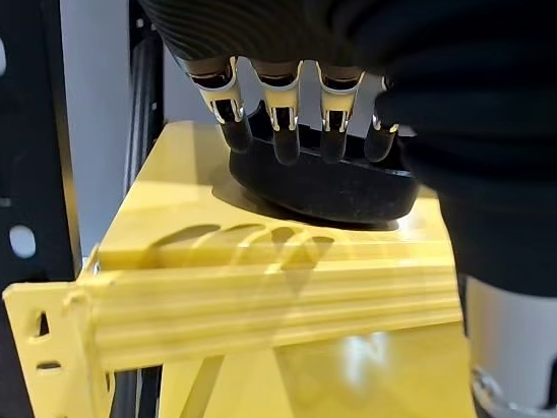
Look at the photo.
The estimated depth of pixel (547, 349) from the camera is 5.8 cm.
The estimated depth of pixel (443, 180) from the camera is 6.1 cm.
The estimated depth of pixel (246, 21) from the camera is 8.0 cm.
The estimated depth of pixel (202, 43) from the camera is 9.3 cm.
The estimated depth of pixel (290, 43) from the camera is 8.4 cm.
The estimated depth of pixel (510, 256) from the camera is 5.7 cm.
